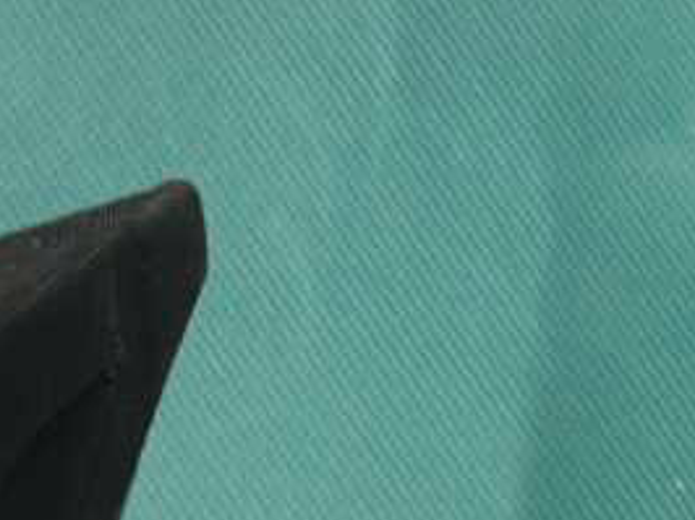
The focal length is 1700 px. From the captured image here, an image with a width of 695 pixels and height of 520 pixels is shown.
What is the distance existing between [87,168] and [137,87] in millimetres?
13

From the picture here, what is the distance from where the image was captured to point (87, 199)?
234 mm

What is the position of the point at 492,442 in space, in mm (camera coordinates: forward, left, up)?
(236, -20, -25)

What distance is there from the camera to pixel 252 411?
0.234 m

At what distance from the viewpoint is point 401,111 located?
9.37 inches

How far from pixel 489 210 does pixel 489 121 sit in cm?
1.3

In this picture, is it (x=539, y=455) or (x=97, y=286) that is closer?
(x=97, y=286)

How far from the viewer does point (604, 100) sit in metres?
0.240

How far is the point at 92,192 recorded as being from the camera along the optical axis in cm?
23.4

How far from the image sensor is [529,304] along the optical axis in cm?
23.7

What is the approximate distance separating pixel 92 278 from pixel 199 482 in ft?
0.358

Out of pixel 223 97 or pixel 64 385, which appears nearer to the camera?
pixel 64 385

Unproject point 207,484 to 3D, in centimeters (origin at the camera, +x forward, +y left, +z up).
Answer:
(23.3, 1.9, -3.0)

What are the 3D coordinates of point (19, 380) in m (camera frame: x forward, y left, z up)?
(0.115, 0.022, -0.008)

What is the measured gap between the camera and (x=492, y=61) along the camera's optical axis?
0.239 metres

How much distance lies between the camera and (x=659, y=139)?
240 mm

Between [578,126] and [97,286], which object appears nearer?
[97,286]

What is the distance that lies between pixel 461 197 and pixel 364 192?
14 millimetres

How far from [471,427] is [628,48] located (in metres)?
0.058

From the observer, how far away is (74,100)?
0.235 m
